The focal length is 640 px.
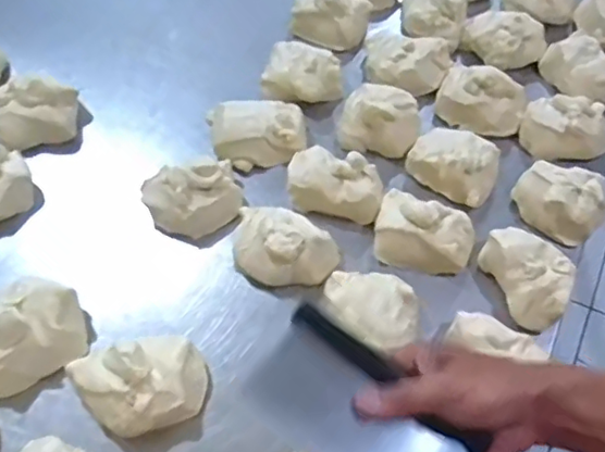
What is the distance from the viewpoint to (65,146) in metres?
0.818

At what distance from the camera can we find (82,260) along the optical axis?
74.1cm

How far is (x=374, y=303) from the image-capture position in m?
0.640

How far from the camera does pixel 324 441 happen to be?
1.263 feet

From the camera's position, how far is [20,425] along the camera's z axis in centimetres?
62.6

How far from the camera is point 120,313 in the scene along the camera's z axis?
27.66 inches

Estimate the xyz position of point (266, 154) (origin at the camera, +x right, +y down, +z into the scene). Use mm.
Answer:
(-43, -85, 773)

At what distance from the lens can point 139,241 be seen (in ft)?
2.466

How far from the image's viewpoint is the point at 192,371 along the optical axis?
0.627 m

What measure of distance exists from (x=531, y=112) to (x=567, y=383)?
17.52 inches

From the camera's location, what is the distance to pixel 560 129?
74.8 cm

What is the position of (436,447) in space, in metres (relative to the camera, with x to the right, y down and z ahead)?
(0.088, 0.145, 0.416)

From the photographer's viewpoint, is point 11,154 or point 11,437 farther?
point 11,154

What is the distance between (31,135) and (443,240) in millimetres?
510

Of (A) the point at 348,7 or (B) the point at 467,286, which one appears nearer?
(B) the point at 467,286

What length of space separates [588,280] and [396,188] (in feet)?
3.583

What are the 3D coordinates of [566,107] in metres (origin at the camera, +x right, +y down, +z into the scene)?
(0.314, -0.142, 0.754)

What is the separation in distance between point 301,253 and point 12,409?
12.61 inches

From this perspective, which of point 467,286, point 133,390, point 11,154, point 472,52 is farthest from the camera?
point 472,52

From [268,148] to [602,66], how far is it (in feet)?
1.421

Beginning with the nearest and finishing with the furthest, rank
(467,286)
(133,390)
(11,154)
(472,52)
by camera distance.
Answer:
(133,390), (467,286), (11,154), (472,52)

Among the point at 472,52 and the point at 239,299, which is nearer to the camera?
the point at 239,299

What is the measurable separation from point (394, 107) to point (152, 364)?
0.399 meters
